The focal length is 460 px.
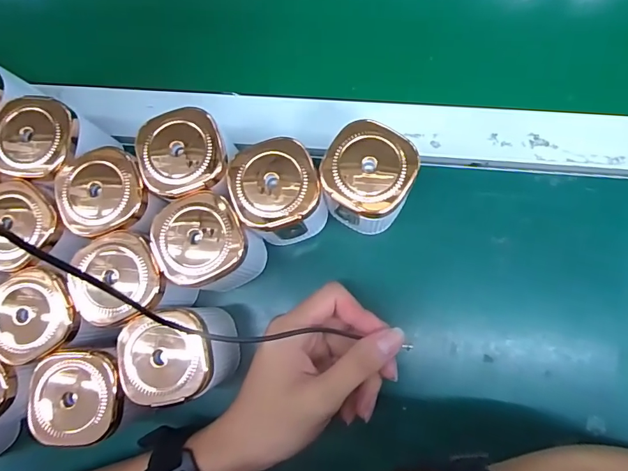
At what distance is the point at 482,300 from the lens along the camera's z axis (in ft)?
1.071

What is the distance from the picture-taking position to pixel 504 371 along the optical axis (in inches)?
12.48

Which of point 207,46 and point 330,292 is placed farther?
point 207,46

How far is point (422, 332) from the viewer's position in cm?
33.0

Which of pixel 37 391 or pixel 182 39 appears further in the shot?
pixel 182 39

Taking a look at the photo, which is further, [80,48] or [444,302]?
[80,48]

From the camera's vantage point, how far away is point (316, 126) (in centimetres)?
35.0

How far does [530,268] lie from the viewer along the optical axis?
32.6 centimetres

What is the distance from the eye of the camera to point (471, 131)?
1.114 ft

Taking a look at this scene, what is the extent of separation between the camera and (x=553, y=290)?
0.324 m

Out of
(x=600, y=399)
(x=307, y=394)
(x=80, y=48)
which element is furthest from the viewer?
(x=80, y=48)

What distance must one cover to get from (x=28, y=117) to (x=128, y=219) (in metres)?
0.099

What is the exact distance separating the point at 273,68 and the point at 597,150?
29.74 inches

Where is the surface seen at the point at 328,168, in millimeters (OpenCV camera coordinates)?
(9, -40, 275)

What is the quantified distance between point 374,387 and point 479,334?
0.289ft

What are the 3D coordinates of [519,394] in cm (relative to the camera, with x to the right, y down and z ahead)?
(14.1, 10.9, 31.4)

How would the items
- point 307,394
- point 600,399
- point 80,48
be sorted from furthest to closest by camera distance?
point 80,48 → point 600,399 → point 307,394

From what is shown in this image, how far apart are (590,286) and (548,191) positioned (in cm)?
7.3

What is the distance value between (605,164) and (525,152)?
0.055 metres

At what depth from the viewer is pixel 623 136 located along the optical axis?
325 millimetres

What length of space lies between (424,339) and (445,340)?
14 millimetres

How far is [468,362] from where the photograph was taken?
0.320 meters

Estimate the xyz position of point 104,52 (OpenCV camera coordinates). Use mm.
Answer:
(-412, -362, 904)
